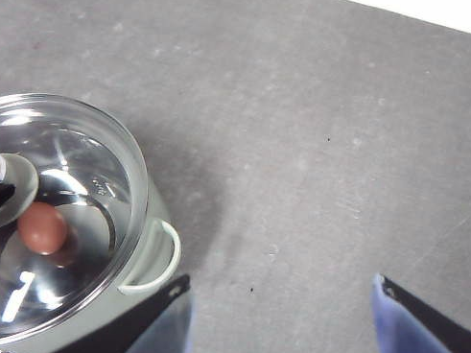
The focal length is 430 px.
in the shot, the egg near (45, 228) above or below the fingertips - above
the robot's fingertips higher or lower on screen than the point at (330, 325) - higher
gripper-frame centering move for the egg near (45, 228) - left by 233 millimeters, down by 106 millimeters
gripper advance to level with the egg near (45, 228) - 273 millimeters
